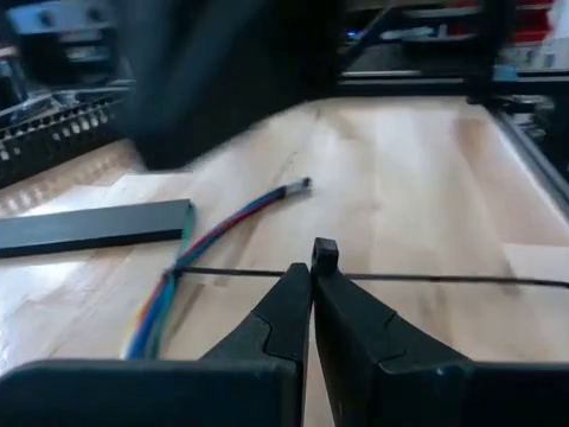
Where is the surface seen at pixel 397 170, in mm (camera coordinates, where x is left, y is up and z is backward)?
(-111, 43, -382)

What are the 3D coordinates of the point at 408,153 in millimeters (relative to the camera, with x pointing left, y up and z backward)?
(-132, 64, -415)

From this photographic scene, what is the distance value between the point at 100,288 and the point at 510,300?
25.7 centimetres

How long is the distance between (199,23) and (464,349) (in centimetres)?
19.4

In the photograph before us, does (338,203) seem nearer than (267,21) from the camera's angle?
No

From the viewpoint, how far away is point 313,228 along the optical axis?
0.301 meters

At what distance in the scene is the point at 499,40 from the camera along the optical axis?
539 mm

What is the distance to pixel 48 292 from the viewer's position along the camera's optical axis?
0.254 m

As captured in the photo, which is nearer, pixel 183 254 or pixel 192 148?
pixel 192 148

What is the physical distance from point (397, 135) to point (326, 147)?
9.0 centimetres

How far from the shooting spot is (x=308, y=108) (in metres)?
0.578

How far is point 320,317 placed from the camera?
0.091 metres

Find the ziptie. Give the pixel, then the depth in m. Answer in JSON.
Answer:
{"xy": [459, 279], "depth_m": 0.241}

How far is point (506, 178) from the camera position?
0.353 metres

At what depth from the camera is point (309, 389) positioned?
18.4cm

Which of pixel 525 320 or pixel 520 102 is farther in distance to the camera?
pixel 520 102

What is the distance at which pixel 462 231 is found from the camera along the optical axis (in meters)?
0.286

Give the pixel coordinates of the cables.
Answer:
(200, 242)

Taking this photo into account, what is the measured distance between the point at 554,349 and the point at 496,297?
0.040m
